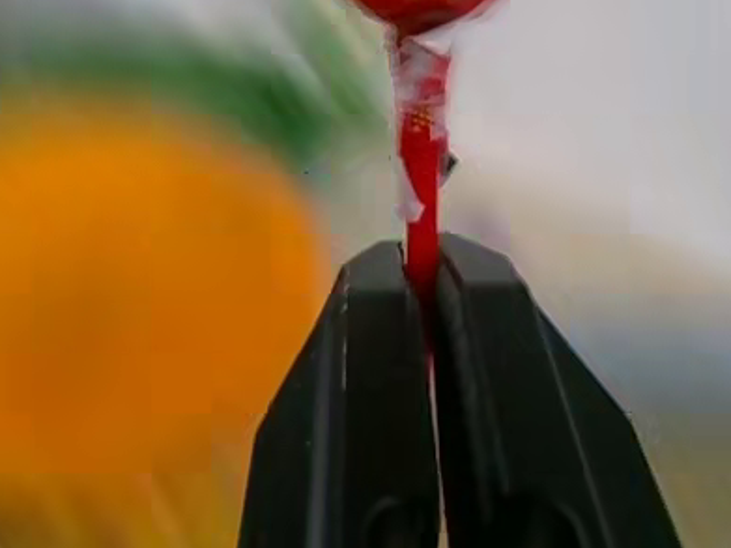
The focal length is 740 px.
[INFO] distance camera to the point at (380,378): 0.067 metres
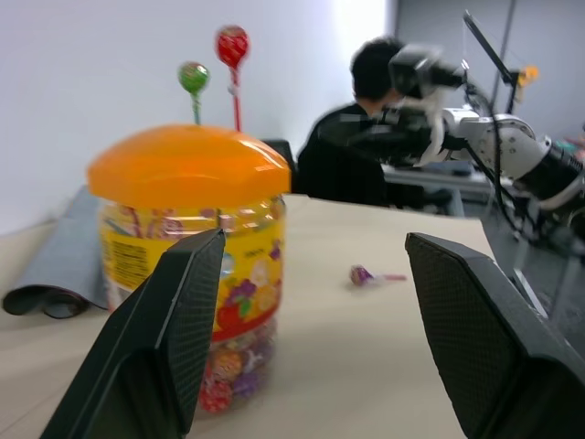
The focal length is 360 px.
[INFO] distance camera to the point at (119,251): 0.249 metres
